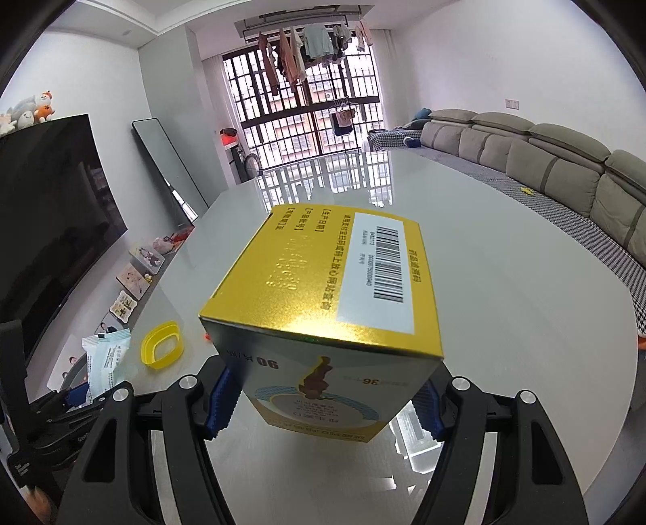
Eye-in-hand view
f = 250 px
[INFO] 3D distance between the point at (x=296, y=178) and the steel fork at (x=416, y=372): Steel fork not found.
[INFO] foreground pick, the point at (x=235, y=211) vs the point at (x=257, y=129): The point at (x=235, y=211).
